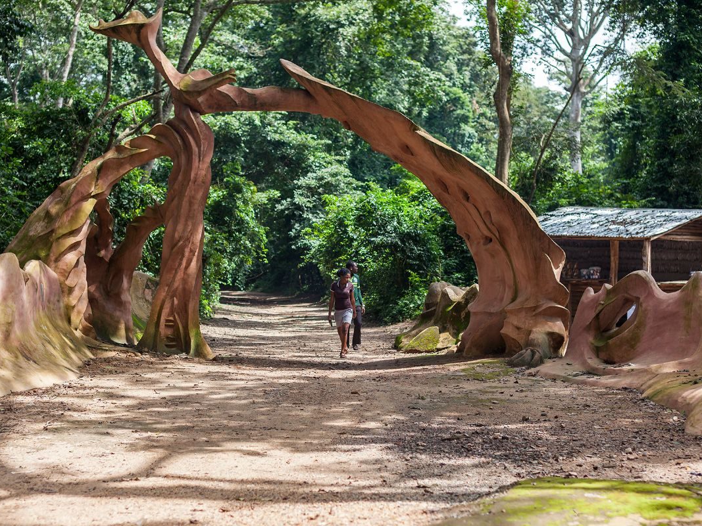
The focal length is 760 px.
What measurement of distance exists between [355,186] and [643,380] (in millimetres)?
25848

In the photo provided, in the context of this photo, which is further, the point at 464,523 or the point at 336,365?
the point at 336,365

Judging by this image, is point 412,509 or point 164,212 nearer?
point 412,509

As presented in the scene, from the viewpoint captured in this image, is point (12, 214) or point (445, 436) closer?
point (445, 436)

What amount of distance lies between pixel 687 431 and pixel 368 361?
7028mm

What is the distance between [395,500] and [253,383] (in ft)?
16.1

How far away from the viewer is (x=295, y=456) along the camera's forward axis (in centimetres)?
529

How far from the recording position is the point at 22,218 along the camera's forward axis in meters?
14.2

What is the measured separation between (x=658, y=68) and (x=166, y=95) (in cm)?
1657

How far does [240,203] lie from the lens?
857 inches

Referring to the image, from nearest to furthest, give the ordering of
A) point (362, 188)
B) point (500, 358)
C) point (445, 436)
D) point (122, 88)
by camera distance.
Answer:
point (445, 436) → point (500, 358) → point (122, 88) → point (362, 188)

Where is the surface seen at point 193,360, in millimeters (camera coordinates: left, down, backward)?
(2208, 1367, -10605)

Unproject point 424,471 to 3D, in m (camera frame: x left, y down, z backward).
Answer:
(-0.47, 1.34, -4.87)

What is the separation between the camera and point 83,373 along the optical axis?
29.4 ft

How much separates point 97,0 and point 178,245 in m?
15.0

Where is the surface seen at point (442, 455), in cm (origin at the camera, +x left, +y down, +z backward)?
(-65, 136, -534)

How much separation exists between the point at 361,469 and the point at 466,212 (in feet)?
24.7

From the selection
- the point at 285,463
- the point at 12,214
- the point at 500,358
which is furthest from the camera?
the point at 12,214

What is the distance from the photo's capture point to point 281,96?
1137 centimetres

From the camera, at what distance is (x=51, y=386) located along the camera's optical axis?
7.80m

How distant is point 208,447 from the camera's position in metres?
5.48

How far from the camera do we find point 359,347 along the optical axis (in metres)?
15.0

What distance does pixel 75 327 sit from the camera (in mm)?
10501
